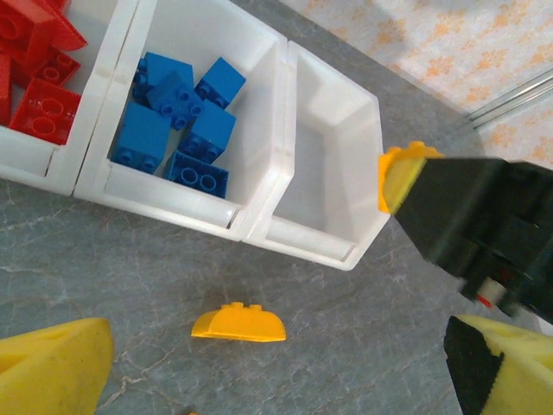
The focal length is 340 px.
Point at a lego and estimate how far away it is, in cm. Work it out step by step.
Pixel: (221, 84)
Endpoints: (206, 73), (234, 97)
Size in pixels = sqrt((234 - 206)**2 + (97 - 73)**2) = 37 px
True size ~ 3.1 cm
Depth = focal length * true size / size in pixels = 340 * 3.1 / 37 = 28.5 cm
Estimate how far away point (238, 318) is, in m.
0.240
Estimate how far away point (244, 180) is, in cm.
27.0
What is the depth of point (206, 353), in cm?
25.0
